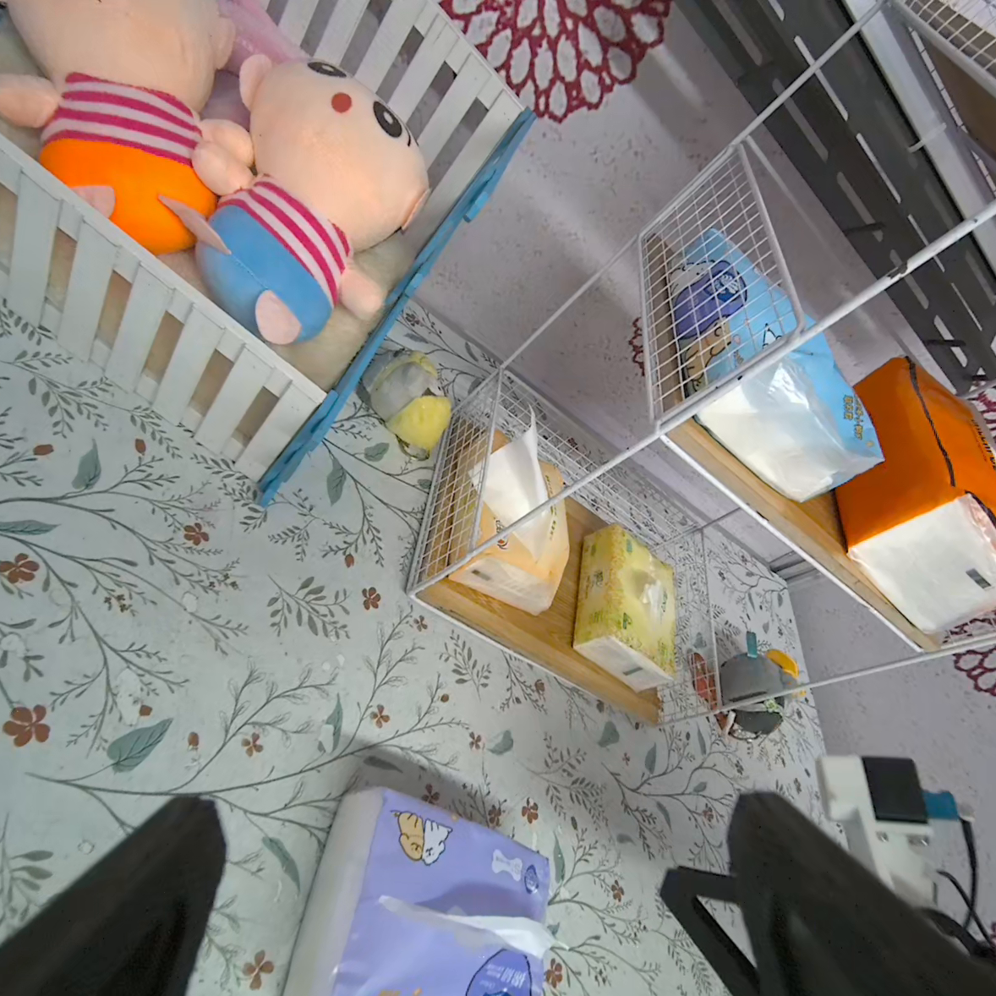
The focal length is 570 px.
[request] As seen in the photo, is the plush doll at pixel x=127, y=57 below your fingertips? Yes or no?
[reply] No.
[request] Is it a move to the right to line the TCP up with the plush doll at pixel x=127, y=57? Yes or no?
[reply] No.
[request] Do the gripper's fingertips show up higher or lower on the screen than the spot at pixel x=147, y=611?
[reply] Lower.
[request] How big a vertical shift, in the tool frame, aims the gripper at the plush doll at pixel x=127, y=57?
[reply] Up: 15.3 cm.
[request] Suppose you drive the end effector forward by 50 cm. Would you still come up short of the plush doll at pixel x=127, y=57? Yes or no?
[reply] No.
